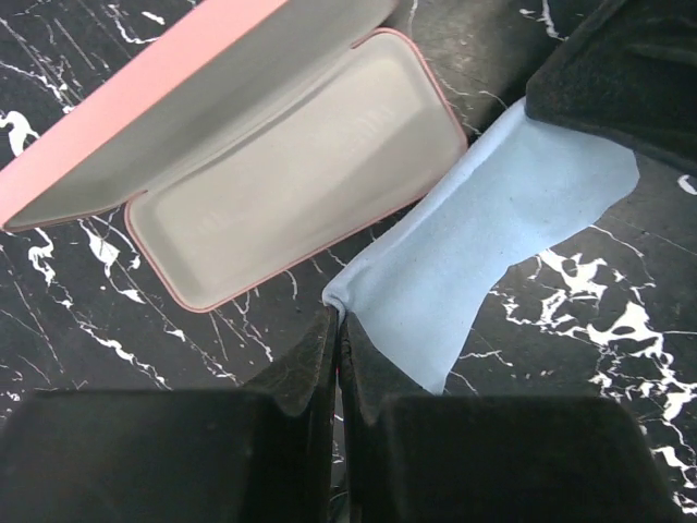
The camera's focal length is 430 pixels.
Find the real distance, not the image one, between the surface at (94,279) and the surface at (600,260).
Answer: approx. 270 millimeters
Please report the distance between the lens and the surface at (334,236).
Answer: approx. 217 millimeters
camera to the surface at (232,137) distance pls
Answer: approx. 210 millimeters
Find the depth of the surface at (37,99).
Answer: approx. 219 millimeters
In this image, is the surface at (255,351) over 600 millimeters away from the camera?
Answer: no
is the surface at (94,279) closer than 400 millimeters to the camera
Answer: yes
